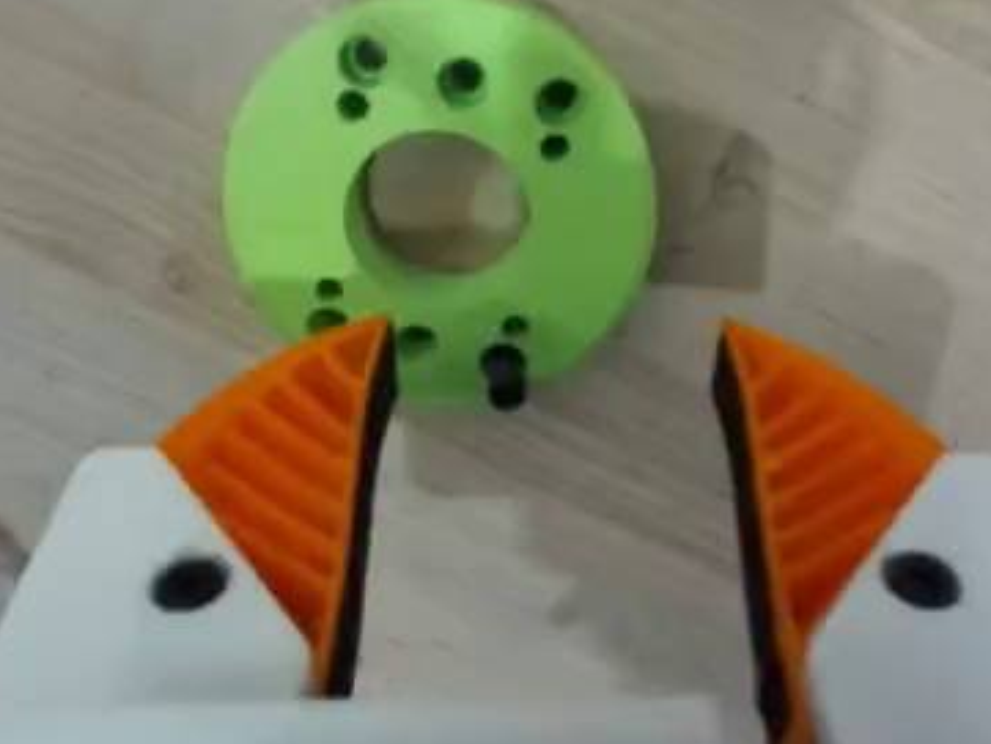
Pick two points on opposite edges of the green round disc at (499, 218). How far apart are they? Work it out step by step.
Real size ≈ 8.6 cm
Edge pixels: (254, 87), (636, 292)
Size in the image = sqrt((636 - 254)^2 + (292 - 87)^2) = 434 px
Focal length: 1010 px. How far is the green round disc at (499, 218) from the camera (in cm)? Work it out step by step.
Distance from the camera = focal length * real size / size in the image = 1010 * 8.6 / 434 = 20.0 cm
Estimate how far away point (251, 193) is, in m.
0.201
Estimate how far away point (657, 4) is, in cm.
20.4
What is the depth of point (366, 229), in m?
0.216
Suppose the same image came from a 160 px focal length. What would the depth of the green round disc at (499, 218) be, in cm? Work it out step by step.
Distance from the camera = focal length * real size / size in the image = 160 * 8.6 / 434 = 3.2 cm
